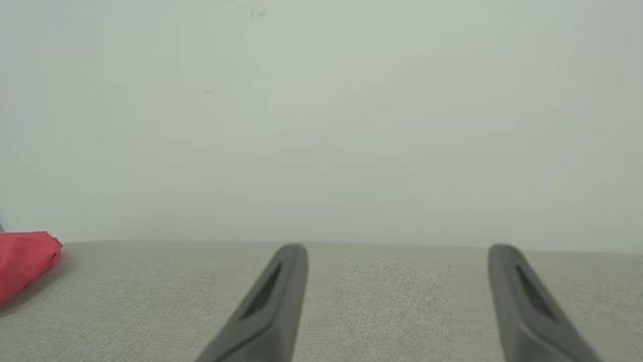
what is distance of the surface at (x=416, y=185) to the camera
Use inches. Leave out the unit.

24.3

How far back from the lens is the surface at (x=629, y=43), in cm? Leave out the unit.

46.3

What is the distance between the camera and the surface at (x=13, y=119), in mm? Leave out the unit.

906

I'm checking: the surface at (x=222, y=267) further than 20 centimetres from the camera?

Yep

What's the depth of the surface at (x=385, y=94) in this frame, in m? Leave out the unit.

0.596

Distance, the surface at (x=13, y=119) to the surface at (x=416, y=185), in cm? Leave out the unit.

74.1

